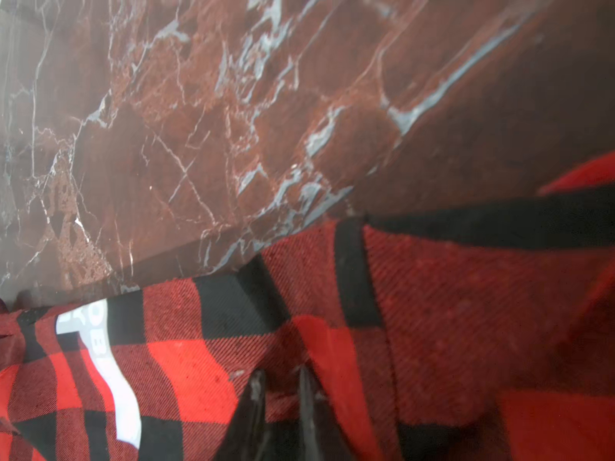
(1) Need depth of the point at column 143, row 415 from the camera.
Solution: about 12.8 cm
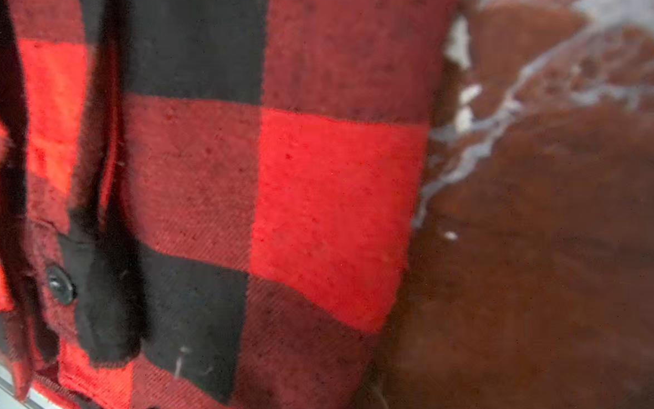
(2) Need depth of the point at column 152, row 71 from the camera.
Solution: about 7.5 cm
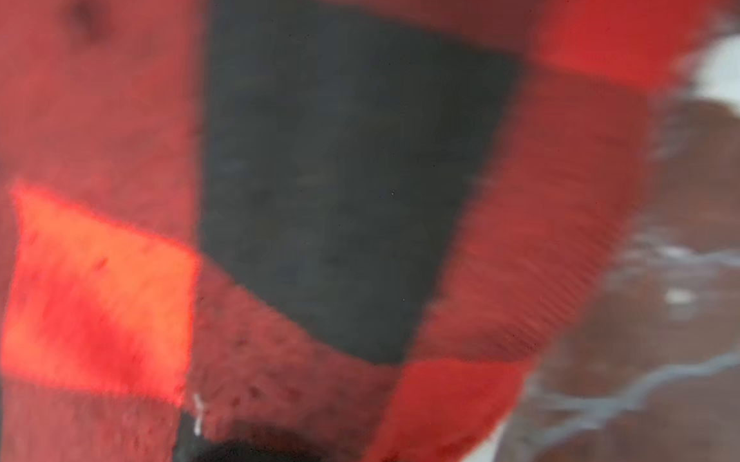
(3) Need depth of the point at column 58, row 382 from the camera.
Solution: about 9.2 cm
